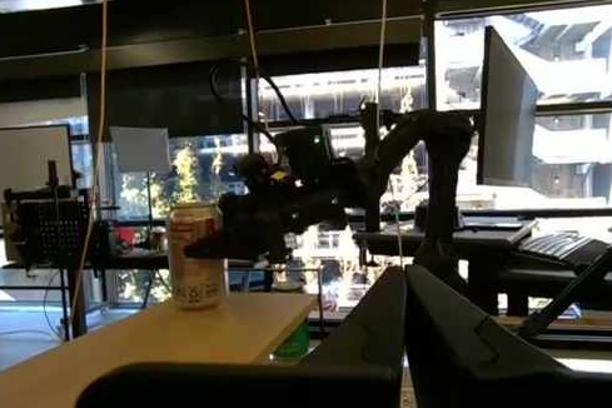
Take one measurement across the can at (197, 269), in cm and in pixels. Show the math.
Real size ≈ 12.4 cm
Edges: (191, 203), (201, 306)
Apparent size = √((201 - 191)² + (306 - 203)²) = 103 px
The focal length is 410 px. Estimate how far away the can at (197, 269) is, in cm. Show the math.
Distance = focal length · real size / apparent size = 410 · 12.4 / 103 = 49.4 cm
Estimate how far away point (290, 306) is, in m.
0.480
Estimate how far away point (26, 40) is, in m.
3.484
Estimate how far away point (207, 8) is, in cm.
326.4
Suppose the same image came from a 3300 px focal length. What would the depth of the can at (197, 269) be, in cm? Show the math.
Distance = focal length · real size / apparent size = 3300 · 12.4 / 103 = 397.3 cm
